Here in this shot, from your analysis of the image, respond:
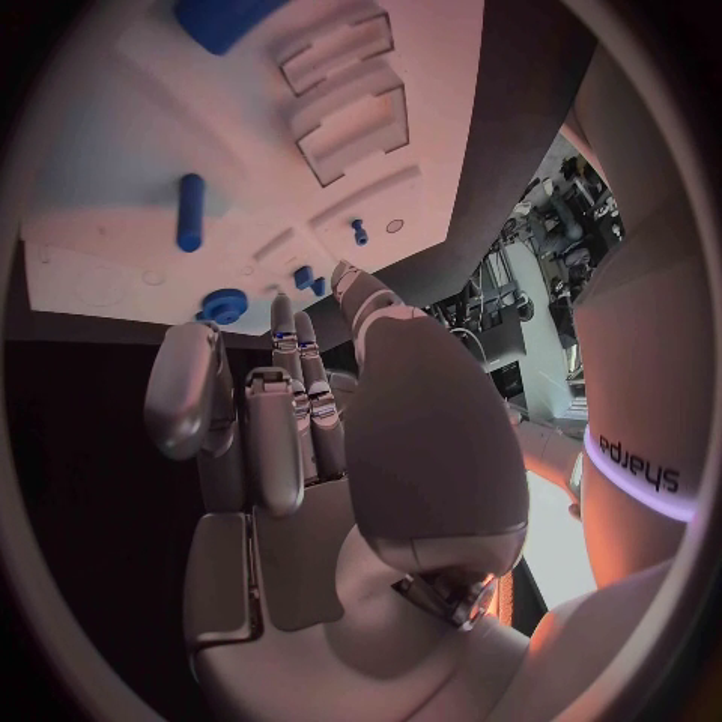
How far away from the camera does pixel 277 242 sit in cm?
18.0

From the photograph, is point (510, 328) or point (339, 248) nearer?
point (339, 248)

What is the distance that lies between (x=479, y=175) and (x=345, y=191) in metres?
0.158

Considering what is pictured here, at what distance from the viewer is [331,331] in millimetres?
564

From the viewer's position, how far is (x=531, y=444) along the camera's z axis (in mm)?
355

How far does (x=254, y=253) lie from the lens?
0.181 meters

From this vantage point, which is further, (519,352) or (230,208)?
(519,352)

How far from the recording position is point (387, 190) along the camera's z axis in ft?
0.517

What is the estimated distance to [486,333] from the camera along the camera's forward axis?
4.398ft

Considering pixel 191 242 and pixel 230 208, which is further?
pixel 230 208

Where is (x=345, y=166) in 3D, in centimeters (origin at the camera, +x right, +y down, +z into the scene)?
(-0.8, -10.6, 11.3)

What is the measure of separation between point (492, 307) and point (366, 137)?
1.627 m

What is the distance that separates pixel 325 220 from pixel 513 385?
343.2 cm

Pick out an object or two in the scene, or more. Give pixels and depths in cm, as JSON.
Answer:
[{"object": "blue peg", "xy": [191, 211], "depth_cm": 7.8}, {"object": "gear", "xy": [227, 306], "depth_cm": 21.8}]

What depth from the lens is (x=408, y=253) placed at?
294mm

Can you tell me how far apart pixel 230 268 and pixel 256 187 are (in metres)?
0.092

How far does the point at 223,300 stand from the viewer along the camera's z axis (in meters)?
0.208

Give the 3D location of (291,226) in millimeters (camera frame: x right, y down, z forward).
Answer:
(-62, -101, 169)
